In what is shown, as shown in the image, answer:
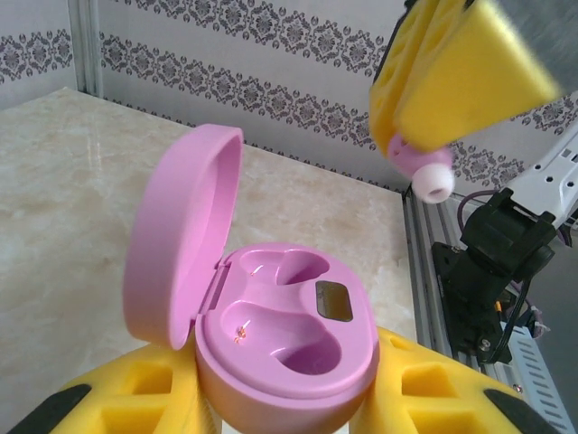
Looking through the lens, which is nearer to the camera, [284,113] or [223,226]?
[223,226]

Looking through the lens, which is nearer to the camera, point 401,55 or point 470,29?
point 470,29

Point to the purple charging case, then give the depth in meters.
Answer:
[287,374], 0.063 meters

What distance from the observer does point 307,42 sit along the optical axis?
644mm

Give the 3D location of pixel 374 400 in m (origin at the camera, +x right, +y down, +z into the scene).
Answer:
(0.016, 0.031, 0.061)

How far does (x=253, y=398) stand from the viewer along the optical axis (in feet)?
0.20

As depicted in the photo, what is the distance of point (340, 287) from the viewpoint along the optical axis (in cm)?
9.1

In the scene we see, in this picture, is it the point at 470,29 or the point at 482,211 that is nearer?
the point at 470,29

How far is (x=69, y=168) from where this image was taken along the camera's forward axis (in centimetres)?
50.8

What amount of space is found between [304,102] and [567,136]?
0.45 metres

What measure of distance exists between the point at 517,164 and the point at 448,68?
71.2 cm

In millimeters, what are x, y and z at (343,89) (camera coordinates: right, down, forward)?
(115, -247, 675)

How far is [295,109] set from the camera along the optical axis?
716mm

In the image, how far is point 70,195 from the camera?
46.3cm

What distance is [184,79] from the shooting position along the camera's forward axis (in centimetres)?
73.3

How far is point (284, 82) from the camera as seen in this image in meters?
0.69

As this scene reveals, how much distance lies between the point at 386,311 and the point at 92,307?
1.056 ft

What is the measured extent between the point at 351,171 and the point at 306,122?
0.14 metres
